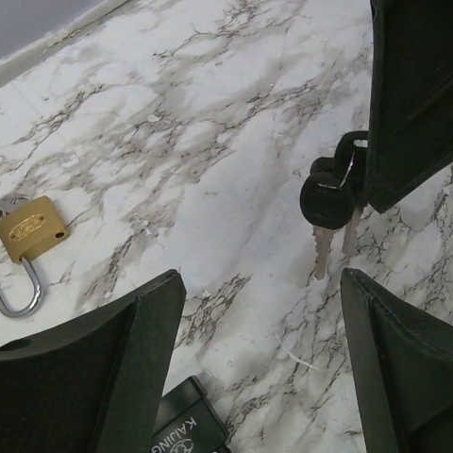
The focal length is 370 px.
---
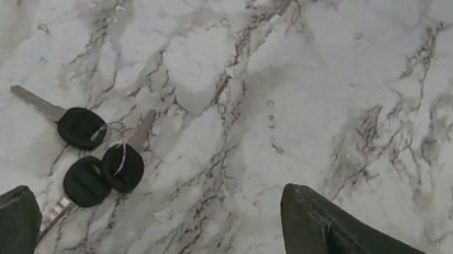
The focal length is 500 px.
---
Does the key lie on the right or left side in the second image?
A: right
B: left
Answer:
B
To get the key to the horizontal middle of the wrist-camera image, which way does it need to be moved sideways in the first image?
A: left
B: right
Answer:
A
